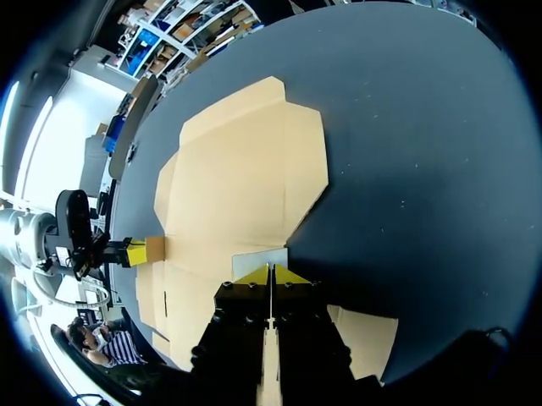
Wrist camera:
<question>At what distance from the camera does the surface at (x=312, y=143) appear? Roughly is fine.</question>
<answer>133mm</answer>
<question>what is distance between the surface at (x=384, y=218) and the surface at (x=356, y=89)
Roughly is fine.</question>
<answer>113mm</answer>
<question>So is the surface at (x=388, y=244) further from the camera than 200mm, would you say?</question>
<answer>No</answer>
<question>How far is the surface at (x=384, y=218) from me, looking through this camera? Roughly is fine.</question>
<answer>97mm</answer>
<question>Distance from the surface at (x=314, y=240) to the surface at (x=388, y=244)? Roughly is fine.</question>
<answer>50mm</answer>
